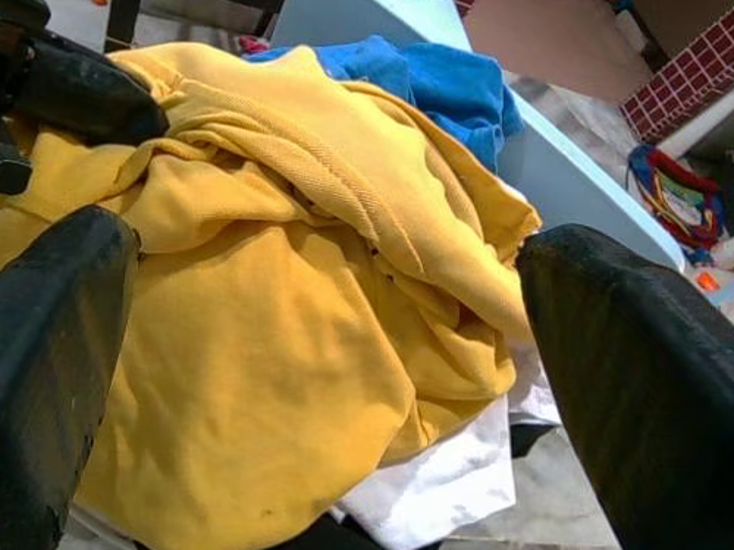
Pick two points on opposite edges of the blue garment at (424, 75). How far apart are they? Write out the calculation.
True span ≈ 12.4 cm
Opposite edges: (365, 41), (518, 130)
Span in the image = sqrt((518 - 365)^2 + (130 - 41)^2) = 177 px
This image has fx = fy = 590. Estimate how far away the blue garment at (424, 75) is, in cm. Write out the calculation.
Distance = focal length * true span / span in the image = 590 * 12.4 / 177 = 41.3 cm
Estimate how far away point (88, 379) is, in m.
0.081
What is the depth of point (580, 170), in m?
0.409
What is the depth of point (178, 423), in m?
0.205
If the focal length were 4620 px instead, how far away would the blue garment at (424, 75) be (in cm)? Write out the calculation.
Distance = focal length * true span / span in the image = 4620 * 12.4 / 177 = 323.7 cm
